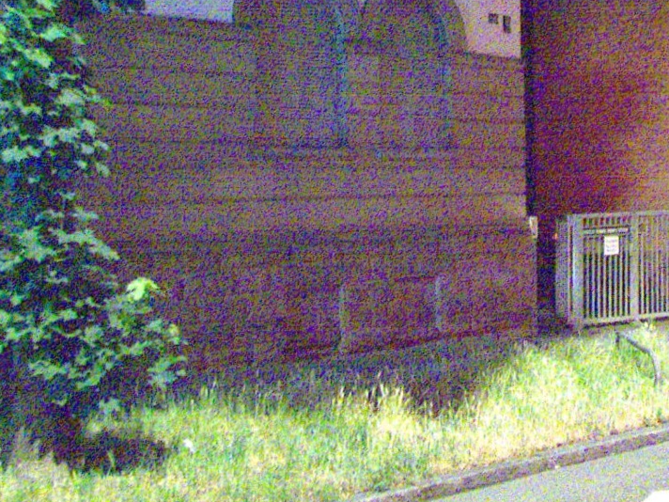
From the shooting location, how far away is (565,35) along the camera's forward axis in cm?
1665

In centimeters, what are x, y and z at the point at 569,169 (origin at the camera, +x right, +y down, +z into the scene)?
(431, -143, 1678)

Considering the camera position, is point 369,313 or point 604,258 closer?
point 369,313

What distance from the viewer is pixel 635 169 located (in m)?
15.7

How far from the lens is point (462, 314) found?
10.7 m

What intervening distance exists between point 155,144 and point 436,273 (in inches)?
145

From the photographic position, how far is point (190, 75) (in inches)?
335

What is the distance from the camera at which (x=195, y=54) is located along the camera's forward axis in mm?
8561

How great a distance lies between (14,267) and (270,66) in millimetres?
4818

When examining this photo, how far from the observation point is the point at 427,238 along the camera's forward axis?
1029 cm

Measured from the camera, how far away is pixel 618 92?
1585 centimetres

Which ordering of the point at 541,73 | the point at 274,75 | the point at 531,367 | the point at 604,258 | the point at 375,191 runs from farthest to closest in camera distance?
1. the point at 541,73
2. the point at 604,258
3. the point at 375,191
4. the point at 274,75
5. the point at 531,367

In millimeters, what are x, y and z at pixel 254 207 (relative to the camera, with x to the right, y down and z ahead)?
(-760, -409, 9004)

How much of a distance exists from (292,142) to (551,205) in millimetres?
9100

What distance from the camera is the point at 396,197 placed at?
33.1ft

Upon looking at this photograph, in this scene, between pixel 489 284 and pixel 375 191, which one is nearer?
pixel 375 191

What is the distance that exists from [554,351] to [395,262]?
6.34 feet

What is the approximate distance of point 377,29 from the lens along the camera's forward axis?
9871 millimetres

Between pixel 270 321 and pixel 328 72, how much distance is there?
2586mm

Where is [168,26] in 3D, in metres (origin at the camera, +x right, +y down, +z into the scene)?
(-1.47, -1.94, 8.38)

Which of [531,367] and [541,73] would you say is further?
[541,73]

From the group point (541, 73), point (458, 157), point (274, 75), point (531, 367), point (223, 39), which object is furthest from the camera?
point (541, 73)

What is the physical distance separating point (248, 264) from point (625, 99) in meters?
9.36
